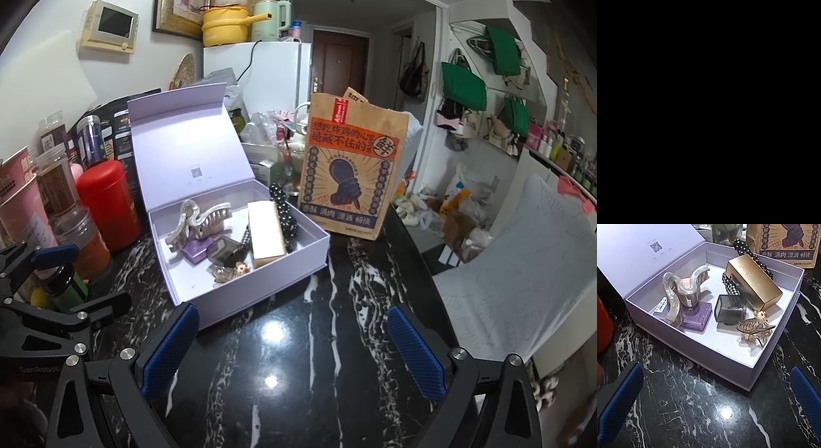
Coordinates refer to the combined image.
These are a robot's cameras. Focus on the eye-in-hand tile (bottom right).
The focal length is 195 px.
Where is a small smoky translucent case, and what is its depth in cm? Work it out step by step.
Position in the image: (730, 309)
Endpoints: (714, 308), (746, 311)
Apparent span = √((746 - 714)² + (311 - 308)²) = 32 px
Physical span ≈ 4.8 cm
Depth = focal length × physical span / apparent span = 195 × 4.8 / 32 = 29.2 cm
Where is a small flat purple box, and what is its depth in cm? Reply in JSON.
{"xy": [697, 317], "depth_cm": 30.2}
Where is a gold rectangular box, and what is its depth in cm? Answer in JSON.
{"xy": [754, 283], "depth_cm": 30.7}
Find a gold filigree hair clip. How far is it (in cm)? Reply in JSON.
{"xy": [754, 328], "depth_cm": 26.6}
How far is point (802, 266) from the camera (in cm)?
41.2
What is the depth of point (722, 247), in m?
0.394
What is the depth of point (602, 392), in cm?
7.6
